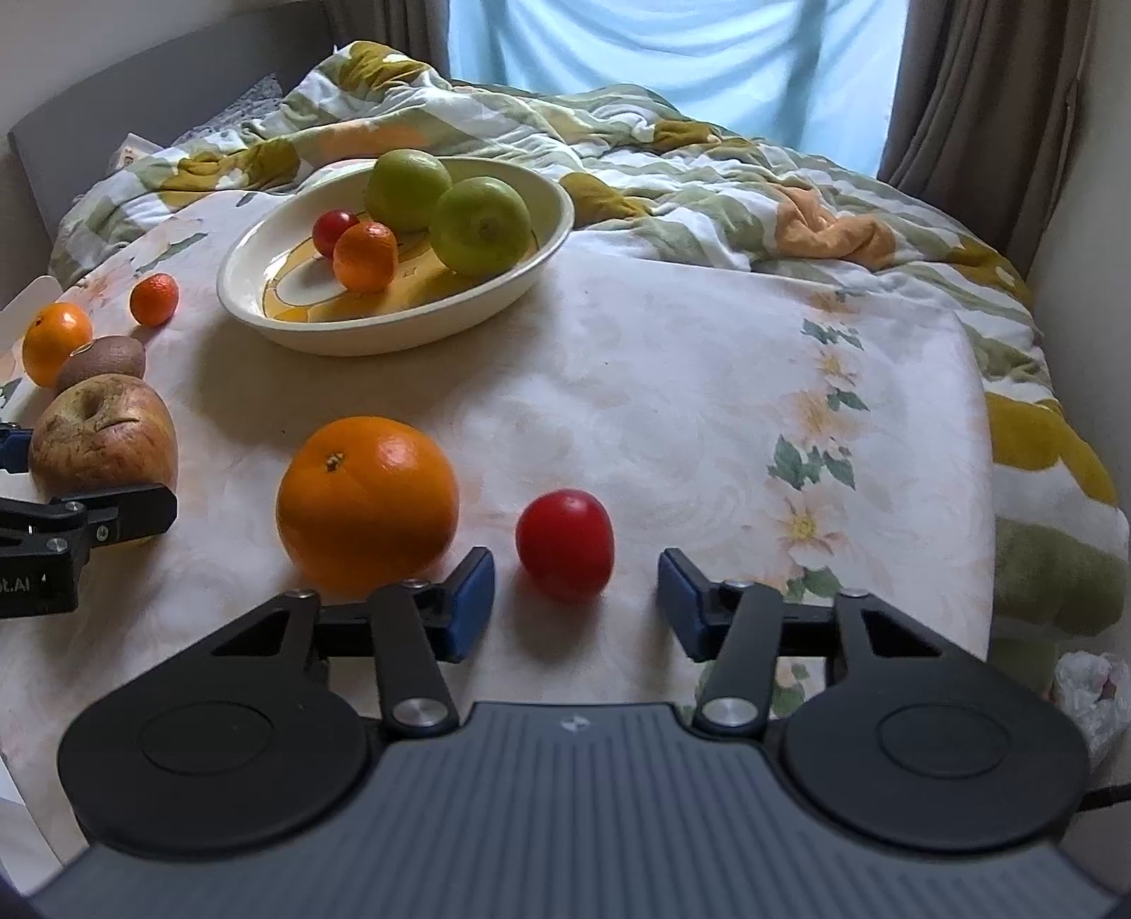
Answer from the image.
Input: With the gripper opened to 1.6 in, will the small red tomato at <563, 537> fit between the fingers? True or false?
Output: true
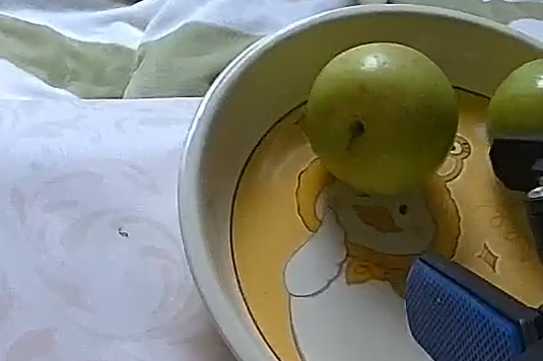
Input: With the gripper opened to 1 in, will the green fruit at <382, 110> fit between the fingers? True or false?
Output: false
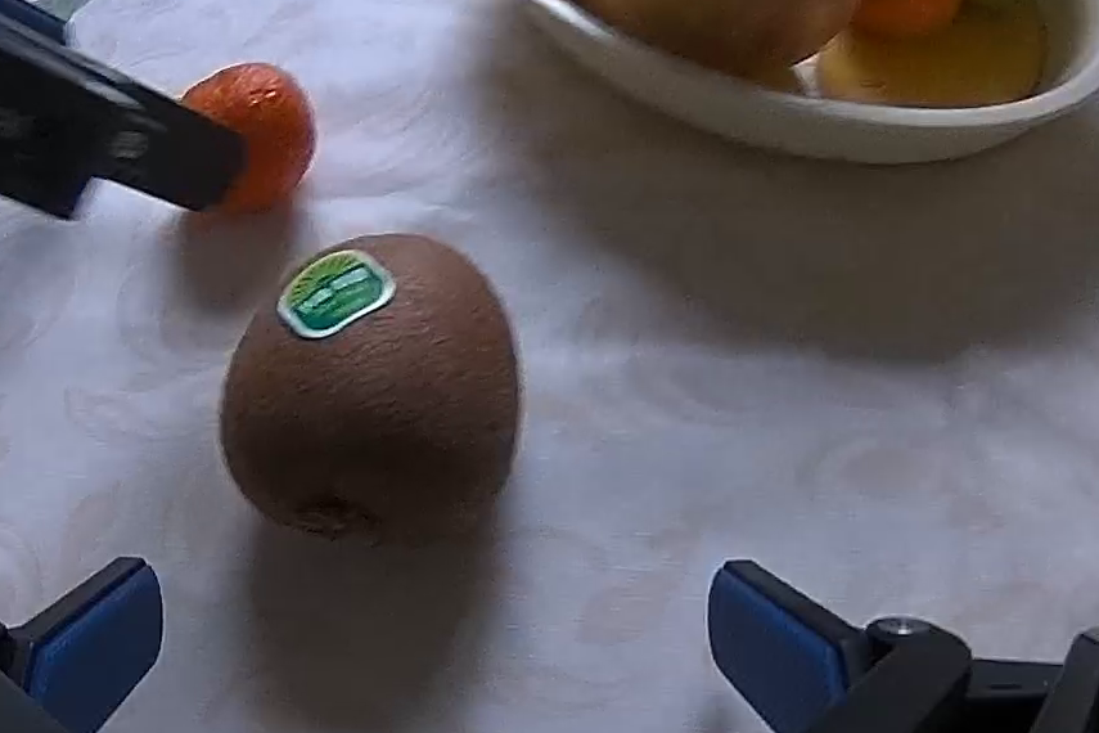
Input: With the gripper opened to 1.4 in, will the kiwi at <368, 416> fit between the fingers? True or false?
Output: false
